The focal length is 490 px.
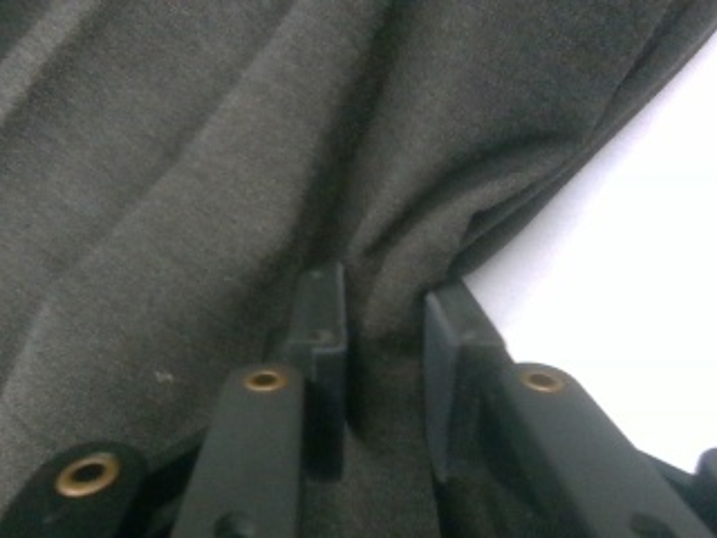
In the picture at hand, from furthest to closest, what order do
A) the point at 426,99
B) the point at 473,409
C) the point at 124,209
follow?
the point at 124,209 > the point at 426,99 > the point at 473,409

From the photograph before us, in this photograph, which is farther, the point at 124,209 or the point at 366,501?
the point at 124,209

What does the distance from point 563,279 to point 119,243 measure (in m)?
0.11

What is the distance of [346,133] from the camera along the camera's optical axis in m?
0.12

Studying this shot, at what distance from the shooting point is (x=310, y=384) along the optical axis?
0.07m

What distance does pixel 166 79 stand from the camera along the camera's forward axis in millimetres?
124

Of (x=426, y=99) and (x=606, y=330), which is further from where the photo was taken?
(x=606, y=330)

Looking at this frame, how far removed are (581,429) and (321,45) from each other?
91 millimetres

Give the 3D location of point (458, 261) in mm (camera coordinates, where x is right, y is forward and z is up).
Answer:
(21, 104, 2)

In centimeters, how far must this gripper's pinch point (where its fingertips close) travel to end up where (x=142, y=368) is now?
5.7

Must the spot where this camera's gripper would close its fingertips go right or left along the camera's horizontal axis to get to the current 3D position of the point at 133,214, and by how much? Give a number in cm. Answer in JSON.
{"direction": "left", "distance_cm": 5.9}

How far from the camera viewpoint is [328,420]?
78 mm

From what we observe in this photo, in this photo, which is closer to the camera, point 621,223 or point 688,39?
point 688,39

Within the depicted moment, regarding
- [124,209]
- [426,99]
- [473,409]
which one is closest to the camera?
[473,409]

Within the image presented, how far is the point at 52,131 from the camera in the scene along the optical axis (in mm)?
125

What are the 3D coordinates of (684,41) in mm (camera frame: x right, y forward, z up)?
(64, 99, 45)

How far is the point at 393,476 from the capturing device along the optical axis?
0.10m

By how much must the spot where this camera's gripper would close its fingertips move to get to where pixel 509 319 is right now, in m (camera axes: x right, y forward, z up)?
(0.032, 0.000, -0.005)

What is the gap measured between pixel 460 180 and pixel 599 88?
0.105 ft

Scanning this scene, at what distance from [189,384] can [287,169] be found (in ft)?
0.19

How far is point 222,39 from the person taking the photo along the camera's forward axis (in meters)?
0.12

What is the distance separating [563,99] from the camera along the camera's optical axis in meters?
0.10

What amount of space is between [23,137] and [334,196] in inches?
3.36

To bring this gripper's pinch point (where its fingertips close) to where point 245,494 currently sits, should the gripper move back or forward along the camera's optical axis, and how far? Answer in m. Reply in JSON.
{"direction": "back", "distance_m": 0.062}

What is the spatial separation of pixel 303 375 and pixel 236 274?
4.9cm

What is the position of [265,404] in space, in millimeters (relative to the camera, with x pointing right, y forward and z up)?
(-12, 64, -18)

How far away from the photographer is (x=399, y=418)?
0.10 m
